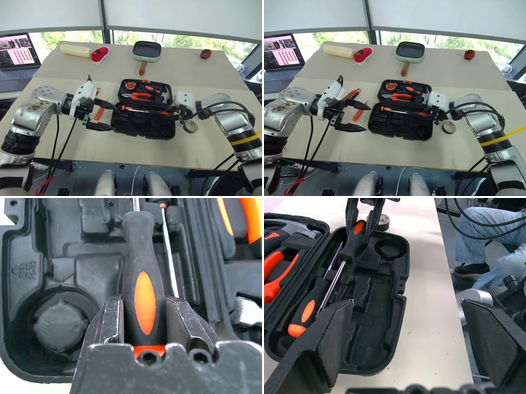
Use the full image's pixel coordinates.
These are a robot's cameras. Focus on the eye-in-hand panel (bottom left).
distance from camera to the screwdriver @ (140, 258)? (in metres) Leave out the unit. 0.09
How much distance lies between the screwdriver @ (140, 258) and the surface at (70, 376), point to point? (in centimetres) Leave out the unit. 8
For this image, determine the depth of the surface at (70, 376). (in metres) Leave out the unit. 0.10
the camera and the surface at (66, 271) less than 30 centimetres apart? yes
